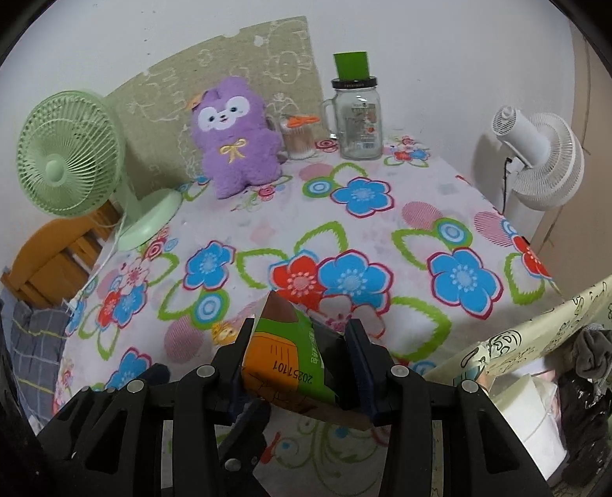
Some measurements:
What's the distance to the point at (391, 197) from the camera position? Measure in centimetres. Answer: Roughly 29.8 cm.
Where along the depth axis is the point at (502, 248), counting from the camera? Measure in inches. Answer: Roughly 8.2 in.
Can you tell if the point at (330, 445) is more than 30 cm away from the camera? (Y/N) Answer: N.
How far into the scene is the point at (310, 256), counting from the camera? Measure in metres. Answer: Roughly 0.253 m.
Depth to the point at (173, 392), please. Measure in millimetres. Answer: Roughly 64 mm.
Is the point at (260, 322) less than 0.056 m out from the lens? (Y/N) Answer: N.
